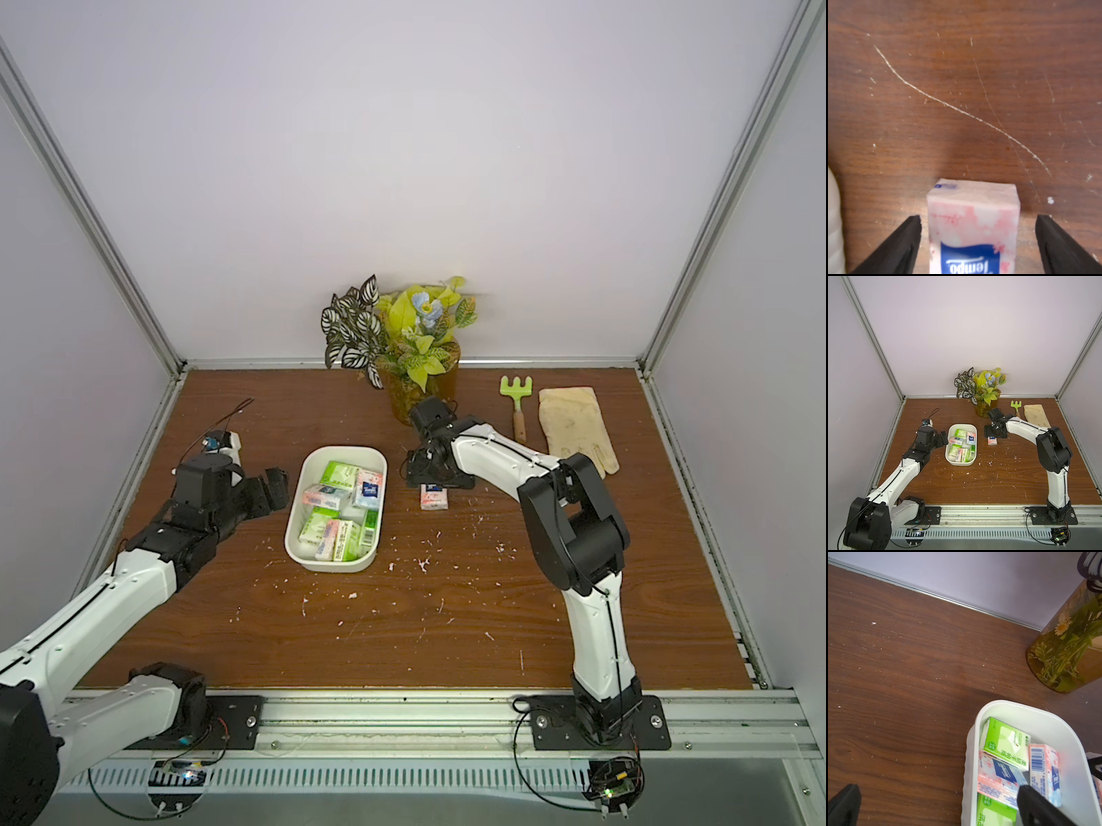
To line up with the pink packet near 998,775, the gripper must shift right.
Moving straight along its axis, the tool tip reaches the level of the pink packet near 998,775 after 7.1 centimetres.
